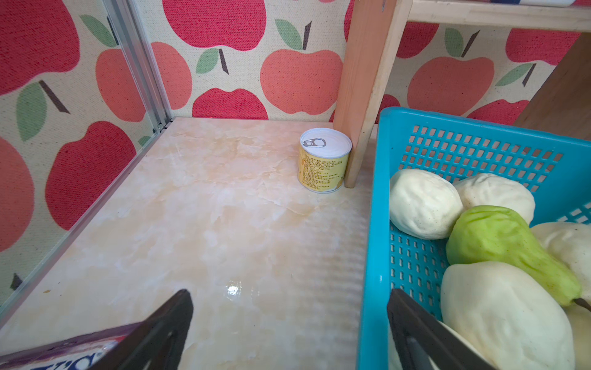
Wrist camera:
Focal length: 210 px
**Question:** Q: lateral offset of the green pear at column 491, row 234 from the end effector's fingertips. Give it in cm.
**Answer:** Right: 18.2 centimeters.

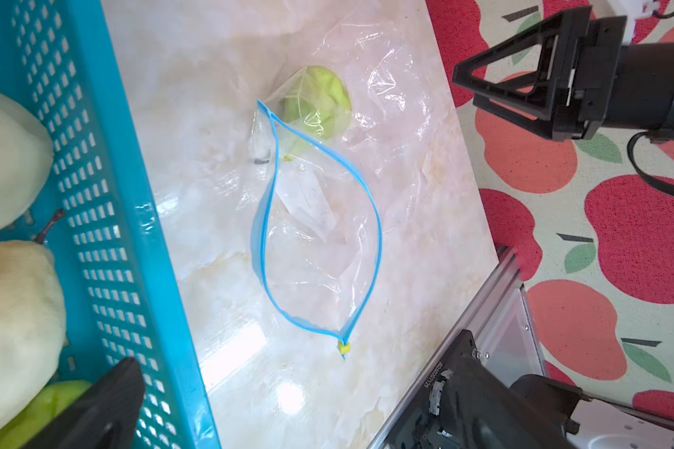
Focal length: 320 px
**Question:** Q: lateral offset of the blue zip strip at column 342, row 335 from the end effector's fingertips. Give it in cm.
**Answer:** Right: 4.6 centimeters.

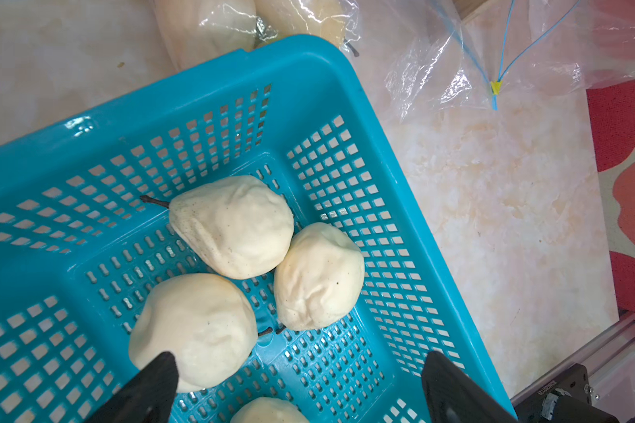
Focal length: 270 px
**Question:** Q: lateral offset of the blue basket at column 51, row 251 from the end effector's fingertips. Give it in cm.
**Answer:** Left: 16.2 centimeters.

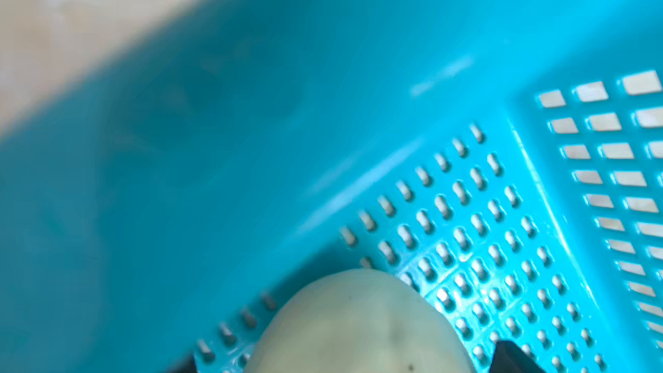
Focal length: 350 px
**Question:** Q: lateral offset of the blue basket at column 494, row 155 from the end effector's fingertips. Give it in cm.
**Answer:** Right: 6.0 centimeters.

